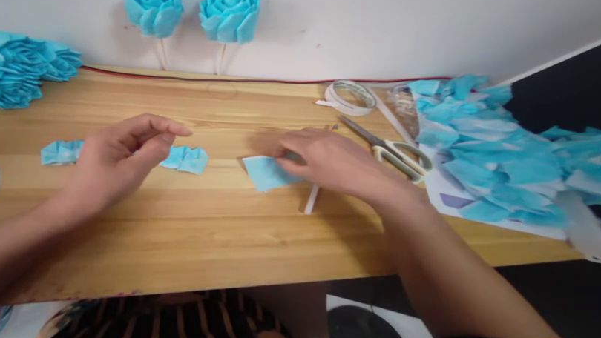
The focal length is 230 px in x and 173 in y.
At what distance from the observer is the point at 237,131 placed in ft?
1.078

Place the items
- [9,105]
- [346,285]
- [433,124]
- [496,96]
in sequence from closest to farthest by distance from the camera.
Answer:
1. [9,105]
2. [433,124]
3. [496,96]
4. [346,285]

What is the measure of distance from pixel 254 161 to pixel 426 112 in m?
0.335

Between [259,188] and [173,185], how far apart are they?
0.110 m

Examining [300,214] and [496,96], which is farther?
[496,96]

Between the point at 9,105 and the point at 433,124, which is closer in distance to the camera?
the point at 9,105

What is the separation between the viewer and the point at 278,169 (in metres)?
0.321

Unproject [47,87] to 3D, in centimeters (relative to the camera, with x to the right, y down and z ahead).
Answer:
(-33.7, -14.8, 21.3)

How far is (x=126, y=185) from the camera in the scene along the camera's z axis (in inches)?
5.54

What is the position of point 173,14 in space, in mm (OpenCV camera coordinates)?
(-123, -216, 196)

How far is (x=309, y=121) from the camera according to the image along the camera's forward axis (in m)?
0.407

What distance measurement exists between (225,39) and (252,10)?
1.82 inches

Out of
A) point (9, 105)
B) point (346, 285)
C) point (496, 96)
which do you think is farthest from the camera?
point (346, 285)

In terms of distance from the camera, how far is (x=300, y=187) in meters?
0.335

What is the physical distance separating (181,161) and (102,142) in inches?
5.13

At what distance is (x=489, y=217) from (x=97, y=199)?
1.690 ft

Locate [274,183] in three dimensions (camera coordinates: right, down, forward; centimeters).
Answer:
(-3.4, 2.6, 32.0)

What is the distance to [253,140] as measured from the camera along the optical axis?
0.333 meters

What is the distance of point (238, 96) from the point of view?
0.358 metres

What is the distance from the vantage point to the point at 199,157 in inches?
10.73

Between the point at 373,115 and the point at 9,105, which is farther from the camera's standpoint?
the point at 373,115

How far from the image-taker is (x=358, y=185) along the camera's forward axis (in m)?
0.255

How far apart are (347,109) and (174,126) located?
13.17 inches
